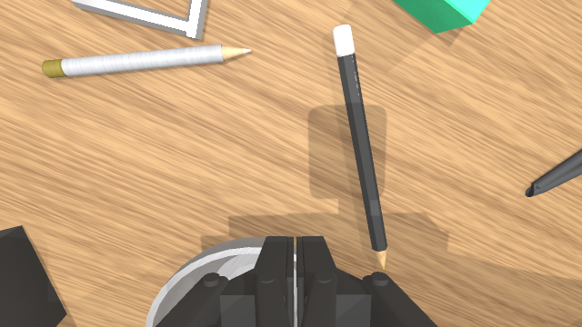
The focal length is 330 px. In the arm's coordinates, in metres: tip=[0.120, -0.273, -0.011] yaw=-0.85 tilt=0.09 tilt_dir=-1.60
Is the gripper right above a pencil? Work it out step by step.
Pencil: at (360, 138)
Going straight down, the gripper lands at: (288, 202)
Error right in the picture ≈ 0.036 m
Error up in the picture ≈ 0.036 m
Picture right, in the arm's axes = (cos(yaw), sin(yaw)) = (cos(-0.85), sin(-0.85)) = (0.660, -0.751)
Picture up, in the arm's axes = (-sin(yaw), cos(yaw)) = (0.751, 0.660)
Move = error right · picture right + error up · picture up = 0.036 · (0.660, -0.751) + 0.036 · (0.751, 0.660) = (0.051, -0.003) m
New position = tip + move = (0.120, -0.273) + (0.051, -0.003) = (0.171, -0.276) m
Distance to move = √(0.051² + (-0.003)²) = 0.051 m
Lined up (within 0.02 m)? 0.051 ≥ 0.02, so no
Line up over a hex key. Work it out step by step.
Hex key: at (152, 16)
Going straight down, the gripper lands at: (288, 202)
Error right in the picture ≈ -0.059 m
Error up in the picture ≈ 0.092 m
Picture right, in the arm's axes = (cos(yaw), sin(yaw)) = (cos(-0.85), sin(-0.85)) = (0.660, -0.751)
Picture up, in the arm's axes = (-sin(yaw), cos(yaw)) = (0.751, 0.660)
Move = error right · picture right + error up · picture up = -0.059 · (0.660, -0.751) + 0.092 · (0.751, 0.660) = (0.030, 0.105) m
New position = tip + move = (0.120, -0.273) + (0.030, 0.105) = (0.150, -0.168) m
Distance to move = √(0.030² + 0.105²) = 0.109 m
Already lined up (within 0.02 m)? 0.109 ≥ 0.02, so no
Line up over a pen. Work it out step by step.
Pen: at (139, 60)
Going straight down, the gripper lands at: (288, 202)
Error right in the picture ≈ -0.066 m
Error up in the picture ≈ 0.073 m
Picture right, in the arm's axes = (cos(yaw), sin(yaw)) = (cos(-0.85), sin(-0.85)) = (0.660, -0.751)
Picture up, in the arm's axes = (-sin(yaw), cos(yaw)) = (0.751, 0.660)
Move = error right · picture right + error up · picture up = -0.066 · (0.660, -0.751) + 0.073 · (0.751, 0.660) = (0.011, 0.098) m
New position = tip + move = (0.120, -0.273) + (0.011, 0.098) = (0.131, -0.175) m
Distance to move = √(0.011² + 0.098²) = 0.099 m
Already lined up (within 0.02 m)? 0.099 ≥ 0.02, so no
